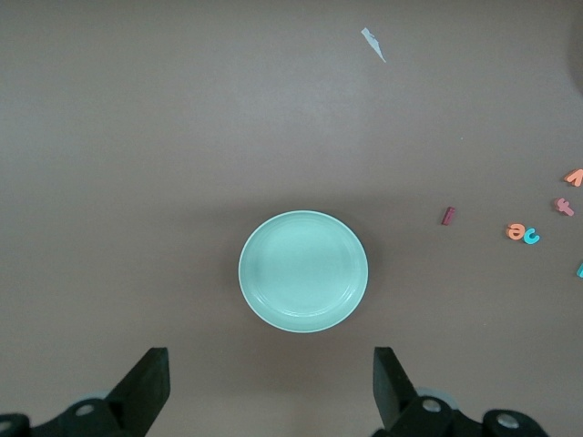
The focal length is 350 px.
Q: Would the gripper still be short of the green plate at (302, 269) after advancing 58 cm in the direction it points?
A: nope
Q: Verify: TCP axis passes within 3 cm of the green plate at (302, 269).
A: nope
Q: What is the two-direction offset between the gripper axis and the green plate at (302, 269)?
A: 2.3 cm right, 4.7 cm down
